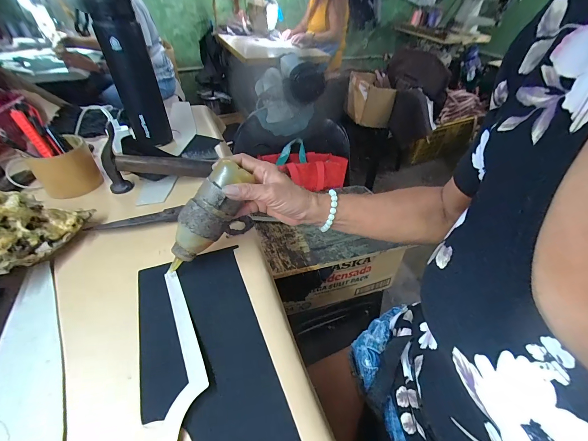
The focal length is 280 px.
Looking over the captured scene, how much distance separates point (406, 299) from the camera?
127.1 cm

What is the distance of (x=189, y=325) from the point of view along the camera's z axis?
28.5cm

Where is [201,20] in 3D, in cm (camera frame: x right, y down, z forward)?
(-72.5, -156.5, 215.7)

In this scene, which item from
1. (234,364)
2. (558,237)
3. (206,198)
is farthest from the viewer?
(206,198)

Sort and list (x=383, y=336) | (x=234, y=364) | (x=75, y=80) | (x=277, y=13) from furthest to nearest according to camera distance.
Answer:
(x=277, y=13), (x=75, y=80), (x=383, y=336), (x=234, y=364)

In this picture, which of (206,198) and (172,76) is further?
(172,76)

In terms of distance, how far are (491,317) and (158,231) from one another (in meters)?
0.383

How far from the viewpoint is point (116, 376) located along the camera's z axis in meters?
0.253

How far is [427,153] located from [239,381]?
2.248 m

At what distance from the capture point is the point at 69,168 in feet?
1.410

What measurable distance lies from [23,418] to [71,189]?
1.112ft

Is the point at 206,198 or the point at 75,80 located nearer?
the point at 206,198

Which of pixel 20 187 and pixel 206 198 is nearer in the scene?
pixel 206 198

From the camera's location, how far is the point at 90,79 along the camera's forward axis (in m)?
1.301

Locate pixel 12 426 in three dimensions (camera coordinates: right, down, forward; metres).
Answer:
(-0.226, 0.166, 0.222)

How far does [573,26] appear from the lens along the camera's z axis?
5.68 inches

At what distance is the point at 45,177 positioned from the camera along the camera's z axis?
0.423 meters

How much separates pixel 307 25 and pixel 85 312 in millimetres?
2241

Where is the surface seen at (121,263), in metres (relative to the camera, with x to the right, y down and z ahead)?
(-0.219, 0.055, 0.350)

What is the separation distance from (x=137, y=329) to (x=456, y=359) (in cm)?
29.7

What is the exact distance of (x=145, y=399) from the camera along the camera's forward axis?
0.243 metres

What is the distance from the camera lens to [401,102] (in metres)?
1.684

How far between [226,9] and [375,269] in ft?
6.881
